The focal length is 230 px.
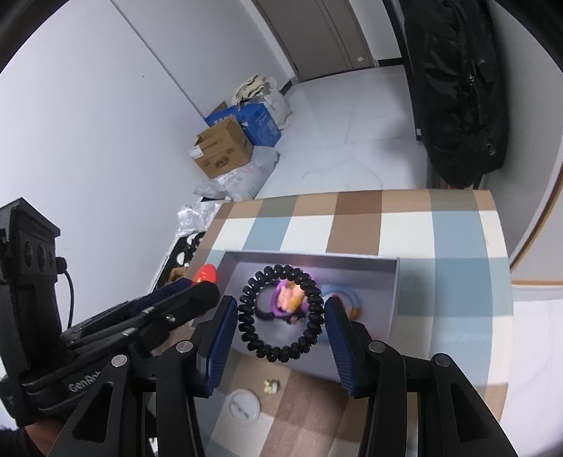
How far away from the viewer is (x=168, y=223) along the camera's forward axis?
106.9 cm

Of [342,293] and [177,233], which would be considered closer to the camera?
[342,293]

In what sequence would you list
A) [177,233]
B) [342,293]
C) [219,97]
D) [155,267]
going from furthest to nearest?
[219,97] → [177,233] → [155,267] → [342,293]

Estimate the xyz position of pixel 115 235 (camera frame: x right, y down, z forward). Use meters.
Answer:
(-0.734, 0.019, 0.826)

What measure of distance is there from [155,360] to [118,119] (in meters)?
1.155

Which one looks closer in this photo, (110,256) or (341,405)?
(341,405)

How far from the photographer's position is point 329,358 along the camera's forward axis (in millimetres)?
185

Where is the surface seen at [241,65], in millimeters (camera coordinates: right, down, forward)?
(-319, -1313, 1485)

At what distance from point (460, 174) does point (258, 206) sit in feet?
1.272

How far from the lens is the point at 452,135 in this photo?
0.294 meters

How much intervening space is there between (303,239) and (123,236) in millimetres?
931

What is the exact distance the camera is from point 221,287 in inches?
9.49

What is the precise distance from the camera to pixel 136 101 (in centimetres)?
84.5

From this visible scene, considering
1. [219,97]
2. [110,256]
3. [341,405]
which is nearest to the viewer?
[341,405]

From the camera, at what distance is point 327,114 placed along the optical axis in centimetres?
139.4

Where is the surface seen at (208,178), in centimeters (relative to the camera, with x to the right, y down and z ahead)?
(-42.1, -29.1, 126.4)

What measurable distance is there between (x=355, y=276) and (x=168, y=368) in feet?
0.577

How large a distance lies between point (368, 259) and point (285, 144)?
4.274 feet

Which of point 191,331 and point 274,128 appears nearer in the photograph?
point 191,331

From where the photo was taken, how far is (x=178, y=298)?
0.120 m

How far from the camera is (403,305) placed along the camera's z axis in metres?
0.186

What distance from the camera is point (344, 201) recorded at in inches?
11.87

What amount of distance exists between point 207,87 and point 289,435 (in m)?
1.624
